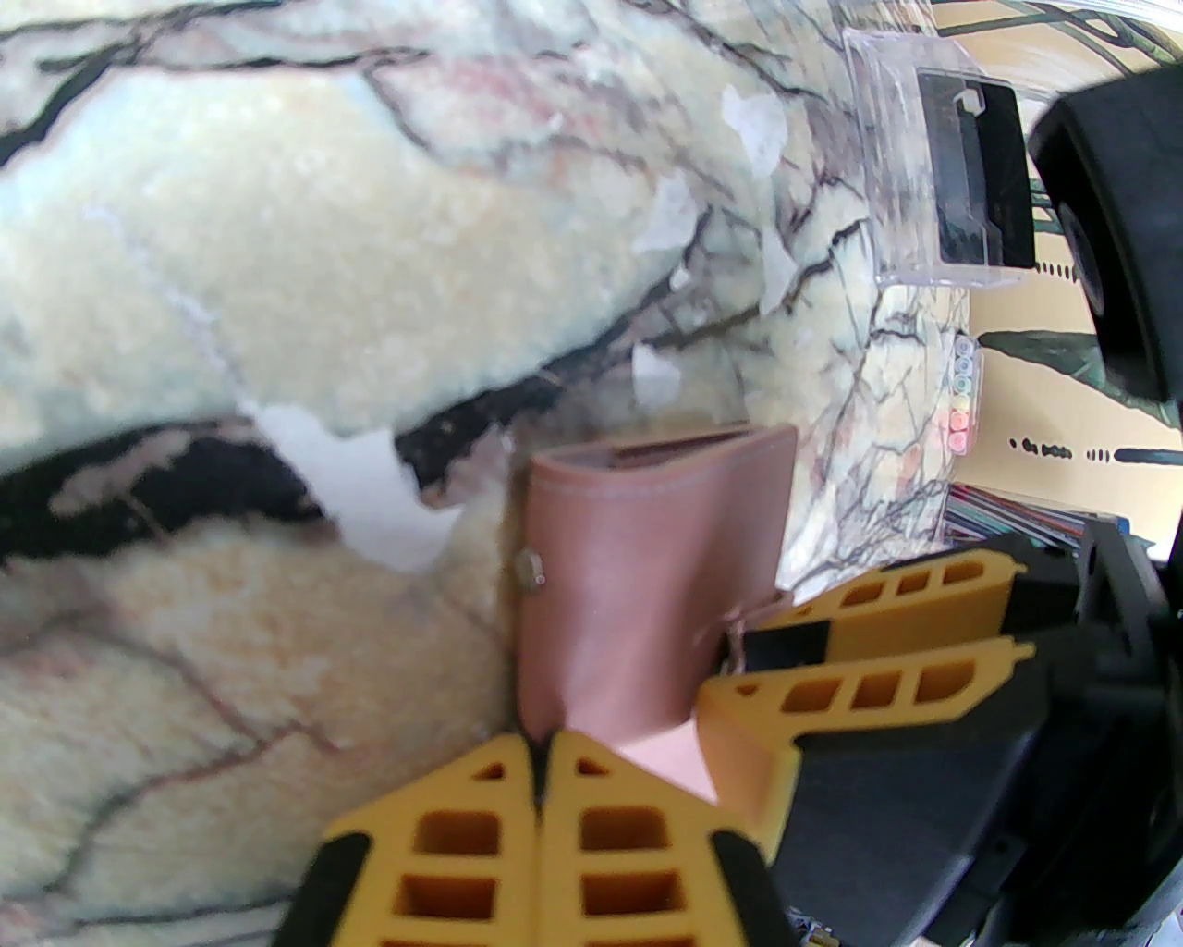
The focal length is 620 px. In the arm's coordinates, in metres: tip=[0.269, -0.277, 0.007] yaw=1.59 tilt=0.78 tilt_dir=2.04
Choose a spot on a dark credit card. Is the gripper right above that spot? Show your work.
Dark credit card: pixel (980, 177)
Where the gripper would land: (497, 735)
Gap right in the image ≈ 0.217 m
Gap up in the image ≈ 0.149 m
Image right, in the arm's axes = (cos(yaw), sin(yaw)) = (cos(1.59), sin(1.59)) = (-0.019, 1.000)
Image up, in the arm's axes = (-sin(yaw), cos(yaw)) = (-1.000, -0.019)
Move = gap right × image right + gap up × image up = 0.217 × (-0.019, 1.000) + 0.149 × (-1.000, -0.019) = (-0.153, 0.214) m
Target = tip + move = (0.269, -0.277) + (-0.153, 0.214) = (0.116, -0.063) m
Distance to move = √((-0.153)² + 0.214²) = 0.263 m
Lined up (within 0.02 m)? 0.263 ≥ 0.02, so no
